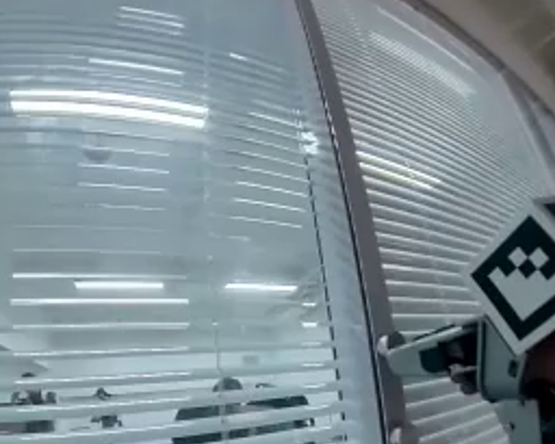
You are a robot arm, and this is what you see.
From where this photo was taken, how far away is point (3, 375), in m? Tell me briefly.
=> Point (3, 375) is at a depth of 0.18 metres.
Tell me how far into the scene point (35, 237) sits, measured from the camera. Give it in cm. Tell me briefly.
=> Point (35, 237) is at a depth of 24 centimetres.
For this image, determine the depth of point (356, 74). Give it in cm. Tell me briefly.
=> The estimated depth of point (356, 74) from the camera is 57 centimetres.
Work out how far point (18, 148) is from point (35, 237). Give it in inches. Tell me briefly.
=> As the crow flies, point (18, 148) to point (35, 237) is 4 inches.
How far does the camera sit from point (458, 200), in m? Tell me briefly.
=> The depth of point (458, 200) is 0.53 metres.
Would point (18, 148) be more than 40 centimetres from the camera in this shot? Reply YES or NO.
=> NO
